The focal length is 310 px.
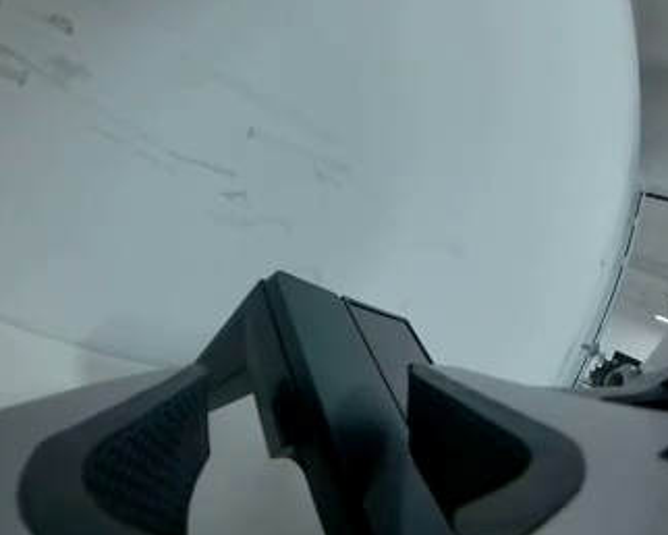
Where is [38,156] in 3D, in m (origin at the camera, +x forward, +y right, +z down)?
(0.109, -0.144, -0.050)

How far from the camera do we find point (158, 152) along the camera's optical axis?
144 millimetres

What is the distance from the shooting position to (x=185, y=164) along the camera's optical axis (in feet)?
0.510

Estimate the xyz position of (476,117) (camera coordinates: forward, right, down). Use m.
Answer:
(0.295, 0.154, -0.156)

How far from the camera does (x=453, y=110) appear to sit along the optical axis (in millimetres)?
270

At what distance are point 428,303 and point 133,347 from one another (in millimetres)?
292

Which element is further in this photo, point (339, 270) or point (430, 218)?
point (430, 218)

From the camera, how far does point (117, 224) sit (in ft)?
0.476

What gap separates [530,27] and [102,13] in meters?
0.485

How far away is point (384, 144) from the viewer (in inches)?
9.20

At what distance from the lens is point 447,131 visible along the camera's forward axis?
0.274m

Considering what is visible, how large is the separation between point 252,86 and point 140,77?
0.063 meters

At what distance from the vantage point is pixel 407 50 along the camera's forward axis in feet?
0.702

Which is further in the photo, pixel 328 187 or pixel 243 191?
pixel 328 187

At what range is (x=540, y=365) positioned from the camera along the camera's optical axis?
0.997 m

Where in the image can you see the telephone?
(366,525)

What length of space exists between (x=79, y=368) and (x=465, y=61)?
0.405 m

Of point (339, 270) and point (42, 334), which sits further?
point (339, 270)
